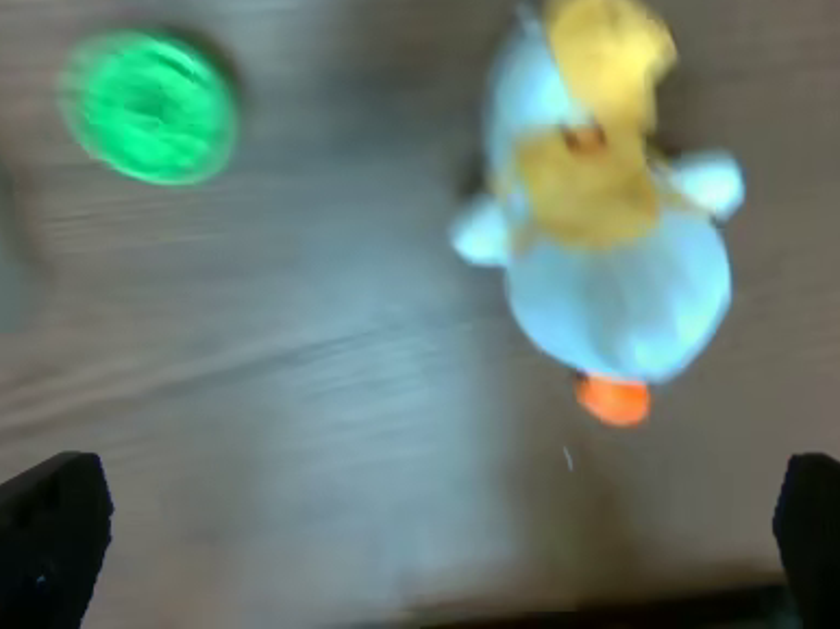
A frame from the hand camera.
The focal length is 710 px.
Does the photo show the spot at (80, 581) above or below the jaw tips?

below

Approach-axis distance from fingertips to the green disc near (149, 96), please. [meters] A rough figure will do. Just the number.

0.16

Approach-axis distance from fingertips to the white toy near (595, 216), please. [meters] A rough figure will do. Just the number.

0.13

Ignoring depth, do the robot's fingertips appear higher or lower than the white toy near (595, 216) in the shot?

lower

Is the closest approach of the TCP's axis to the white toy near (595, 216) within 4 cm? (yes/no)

no

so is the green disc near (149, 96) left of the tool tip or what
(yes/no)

yes

